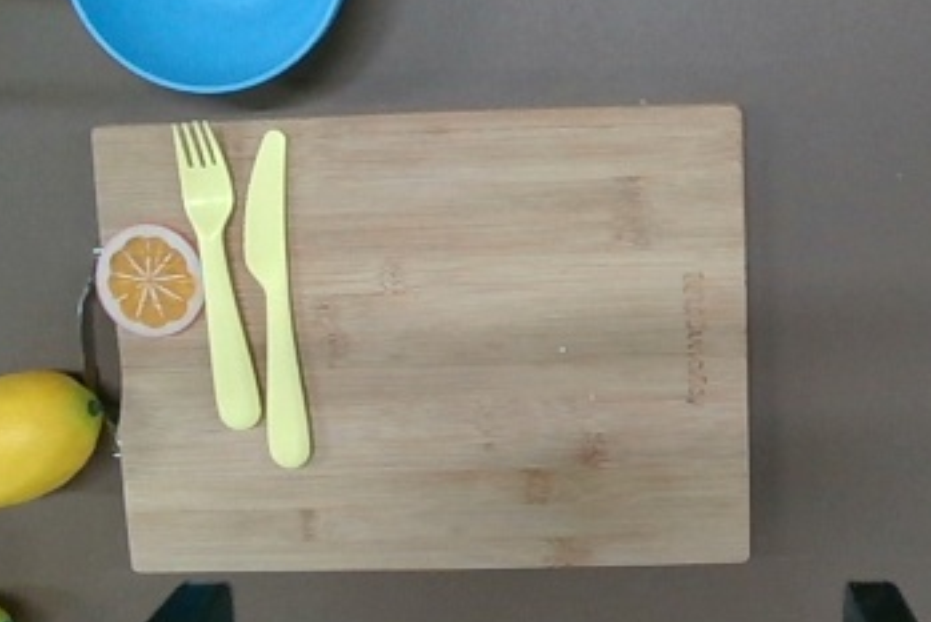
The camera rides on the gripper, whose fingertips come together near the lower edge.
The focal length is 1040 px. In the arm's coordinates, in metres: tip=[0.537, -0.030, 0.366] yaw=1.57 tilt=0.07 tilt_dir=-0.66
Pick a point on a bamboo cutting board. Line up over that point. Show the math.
Bamboo cutting board: pixel (518, 281)
Going straight down, the gripper lands at: (615, 236)
Gap right in the image ~ -0.050 m
Gap up in the image ~ -0.023 m
Image right, in the arm's axes = (cos(yaw), sin(yaw)) = (cos(1.57), sin(1.57)) = (0.001, 1.000)
Image up, in the arm's axes = (-sin(yaw), cos(yaw)) = (-1.000, 0.001)
Move = gap right * image right + gap up * image up = -0.050 * (0.001, 1.000) + (-0.023) * (-1.000, 0.001) = (0.023, -0.050) m
Target = tip + move = (0.537, -0.030) + (0.023, -0.050) = (0.560, -0.080) m
Length of the move = sqrt(0.023**2 + (-0.050)**2) = 0.055 m
Already lined up (within 0.02 m)? 0.055 >= 0.02, so no
